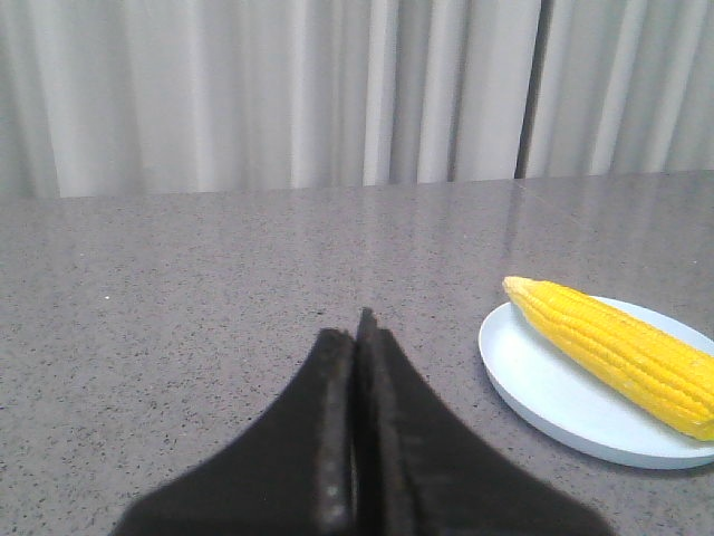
<question>Is point (568, 230) farther from the camera than point (417, 350)? (Y/N)</question>
<answer>Y</answer>
<question>Find the distance between point (668, 216) and point (568, 230). (in cm) Tell me briefly.</question>
<answer>Around 15.7 centimetres.</answer>
<question>From point (417, 350), how far is point (611, 256)? (in cm) Tell me briefly.</question>
<answer>Just about 28.6 centimetres.</answer>
<question>Give me the range from the camera to point (668, 216). (in cm) Tell me briefly.</question>
<answer>Close to 70.3 centimetres.</answer>
